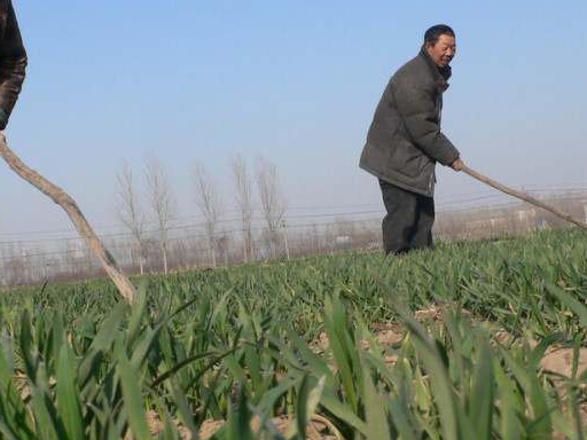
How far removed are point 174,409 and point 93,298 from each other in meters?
2.62

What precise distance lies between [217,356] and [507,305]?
4.77ft

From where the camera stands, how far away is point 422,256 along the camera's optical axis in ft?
18.1

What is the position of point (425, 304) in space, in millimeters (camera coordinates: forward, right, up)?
(3407, 463, -297)

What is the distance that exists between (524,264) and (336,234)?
39.0 meters

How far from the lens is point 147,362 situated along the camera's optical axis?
1.73m

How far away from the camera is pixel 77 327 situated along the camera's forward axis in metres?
2.50

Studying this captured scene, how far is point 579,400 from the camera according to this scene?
158 cm

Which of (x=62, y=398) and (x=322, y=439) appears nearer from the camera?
(x=62, y=398)

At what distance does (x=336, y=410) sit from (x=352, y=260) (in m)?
4.63

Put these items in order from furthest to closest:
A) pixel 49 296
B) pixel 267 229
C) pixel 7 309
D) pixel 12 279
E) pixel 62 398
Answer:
pixel 267 229 > pixel 12 279 > pixel 49 296 > pixel 7 309 > pixel 62 398

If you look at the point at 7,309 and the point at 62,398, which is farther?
the point at 7,309

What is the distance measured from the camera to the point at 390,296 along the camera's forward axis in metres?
0.95

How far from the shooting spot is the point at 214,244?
37567 mm

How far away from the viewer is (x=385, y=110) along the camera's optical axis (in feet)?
27.8

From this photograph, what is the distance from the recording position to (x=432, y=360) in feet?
2.92

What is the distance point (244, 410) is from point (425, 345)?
20cm

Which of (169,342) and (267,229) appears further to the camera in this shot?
(267,229)

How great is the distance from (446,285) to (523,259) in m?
0.48

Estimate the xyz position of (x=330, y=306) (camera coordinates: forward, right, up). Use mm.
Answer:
(1907, 73, -173)

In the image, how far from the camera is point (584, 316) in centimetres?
156

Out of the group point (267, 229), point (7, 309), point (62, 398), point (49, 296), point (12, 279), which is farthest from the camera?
point (267, 229)

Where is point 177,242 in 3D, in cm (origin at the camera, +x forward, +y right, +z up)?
(4005, -501, -97)
